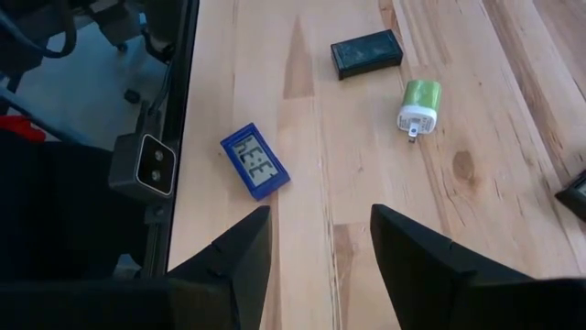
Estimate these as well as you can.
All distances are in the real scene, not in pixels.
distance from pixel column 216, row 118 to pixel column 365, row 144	14.8 centimeters
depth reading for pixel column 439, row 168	24.4 centimeters
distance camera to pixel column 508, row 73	27.0 centimeters
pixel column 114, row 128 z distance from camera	139.2 centimeters
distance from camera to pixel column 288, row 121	28.4 centimeters
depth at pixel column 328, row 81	29.5 centimeters
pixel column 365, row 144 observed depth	26.3 centimeters
